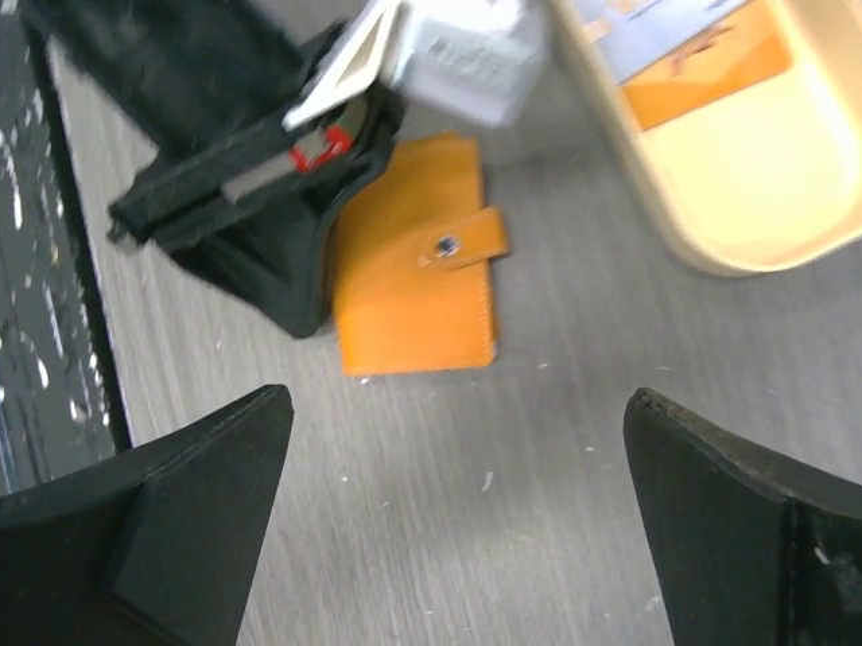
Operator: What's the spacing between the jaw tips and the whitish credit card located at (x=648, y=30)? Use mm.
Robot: Close to 210 mm.
